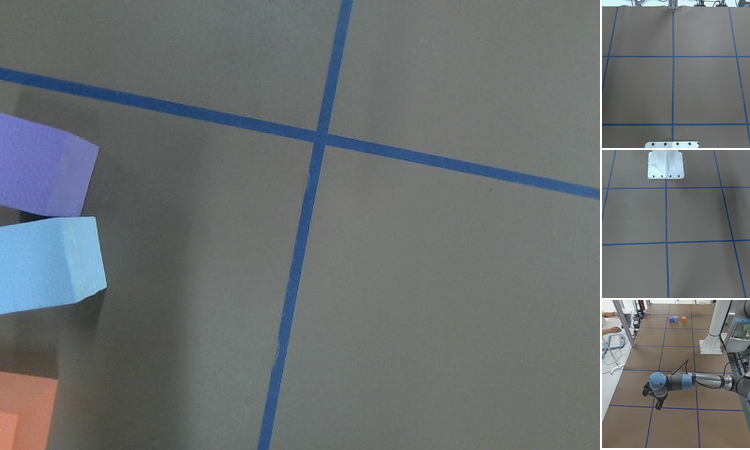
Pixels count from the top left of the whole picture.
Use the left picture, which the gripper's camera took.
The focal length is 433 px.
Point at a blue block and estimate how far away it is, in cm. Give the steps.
Pixel: (47, 265)
Opposite edges: (42, 219), (54, 307)
Span in pixels = sqrt((54 - 42)^2 + (307 - 219)^2) = 89 px
Actual span: about 6.1 cm
Depth = focal length * actual span / span in pixels = 433 * 6.1 / 89 = 29.7 cm
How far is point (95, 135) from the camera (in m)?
0.356
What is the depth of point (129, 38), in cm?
35.7
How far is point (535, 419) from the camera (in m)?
0.409
